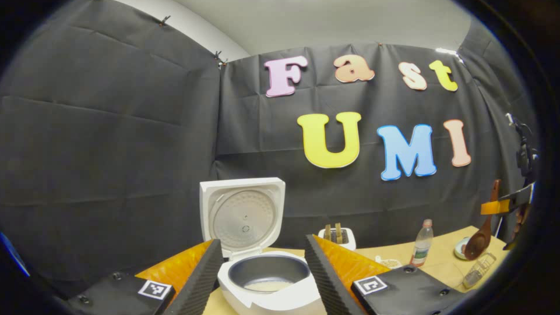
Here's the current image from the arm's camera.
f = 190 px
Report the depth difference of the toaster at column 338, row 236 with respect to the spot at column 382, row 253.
-9.9 cm

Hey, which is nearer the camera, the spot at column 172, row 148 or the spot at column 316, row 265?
the spot at column 316, row 265

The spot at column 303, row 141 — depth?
101.6 cm

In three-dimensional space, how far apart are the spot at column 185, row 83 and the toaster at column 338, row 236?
123.7 cm

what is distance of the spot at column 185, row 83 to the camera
98.4 cm

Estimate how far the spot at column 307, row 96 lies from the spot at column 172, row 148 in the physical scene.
83.6 cm

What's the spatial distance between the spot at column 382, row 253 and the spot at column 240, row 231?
69.5 cm

